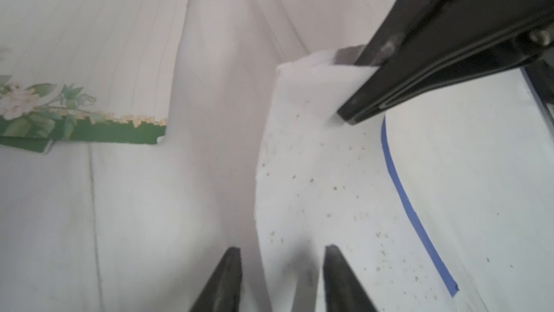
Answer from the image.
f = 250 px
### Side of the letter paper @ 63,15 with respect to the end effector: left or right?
left

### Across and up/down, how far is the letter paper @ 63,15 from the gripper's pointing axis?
left: 0.112 m / up: 0.073 m

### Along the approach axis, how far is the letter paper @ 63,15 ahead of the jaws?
0.074 m

